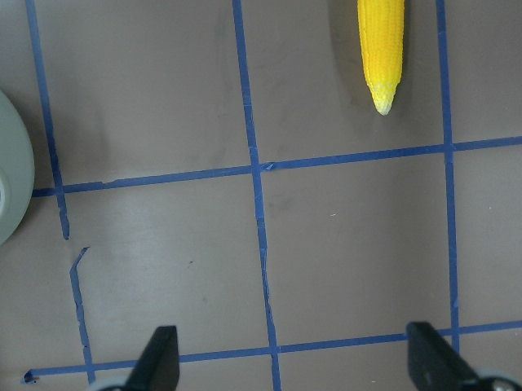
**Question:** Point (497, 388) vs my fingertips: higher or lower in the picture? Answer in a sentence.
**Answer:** In the picture, point (497, 388) appears lower than the fingertips.

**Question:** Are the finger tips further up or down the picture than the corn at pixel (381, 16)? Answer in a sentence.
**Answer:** In the picture, the finger tips appear further down.

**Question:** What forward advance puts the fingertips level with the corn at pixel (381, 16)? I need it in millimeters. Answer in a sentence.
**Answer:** The approach-axis offset between the TCP and the corn at pixel (381, 16) is 264 millimeters.

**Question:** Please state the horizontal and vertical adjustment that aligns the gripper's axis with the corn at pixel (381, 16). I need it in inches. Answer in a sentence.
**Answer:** The sideways and vertical offset from the gripper's axis to the corn at pixel (381, 16) is 4.4 inches right and 8.7 inches up.

